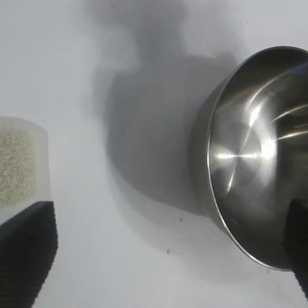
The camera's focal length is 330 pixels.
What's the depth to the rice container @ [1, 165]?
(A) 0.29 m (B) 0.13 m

(A)

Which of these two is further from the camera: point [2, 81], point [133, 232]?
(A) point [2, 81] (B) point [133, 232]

(B)

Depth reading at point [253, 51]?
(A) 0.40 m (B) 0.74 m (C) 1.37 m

(A)

